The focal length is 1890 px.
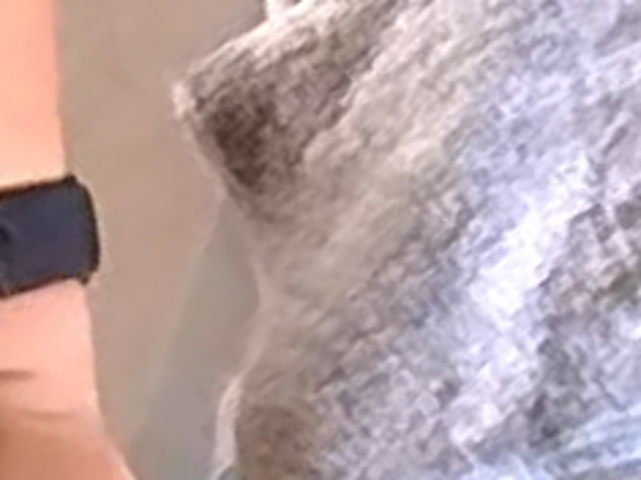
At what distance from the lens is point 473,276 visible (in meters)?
0.498

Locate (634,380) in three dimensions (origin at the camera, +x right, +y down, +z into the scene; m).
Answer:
(0.084, 0.038, 0.514)

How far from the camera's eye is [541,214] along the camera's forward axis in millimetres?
507

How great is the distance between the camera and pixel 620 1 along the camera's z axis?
521mm

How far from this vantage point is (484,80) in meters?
0.507

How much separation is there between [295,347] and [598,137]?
101 millimetres

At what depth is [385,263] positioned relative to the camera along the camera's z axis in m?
0.502

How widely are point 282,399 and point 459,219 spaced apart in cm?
6.6

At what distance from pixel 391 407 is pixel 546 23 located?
113mm

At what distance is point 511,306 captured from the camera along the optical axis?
50.4cm

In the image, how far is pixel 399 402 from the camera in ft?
1.618

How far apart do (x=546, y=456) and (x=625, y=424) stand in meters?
0.023

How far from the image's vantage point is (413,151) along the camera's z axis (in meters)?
0.511

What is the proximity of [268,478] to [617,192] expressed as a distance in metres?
0.123

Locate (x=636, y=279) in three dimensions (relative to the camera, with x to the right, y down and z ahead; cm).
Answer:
(8.6, 1.1, 51.6)

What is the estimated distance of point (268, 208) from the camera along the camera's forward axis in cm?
54.3

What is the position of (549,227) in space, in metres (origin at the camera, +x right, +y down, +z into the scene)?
(0.062, -0.003, 0.509)
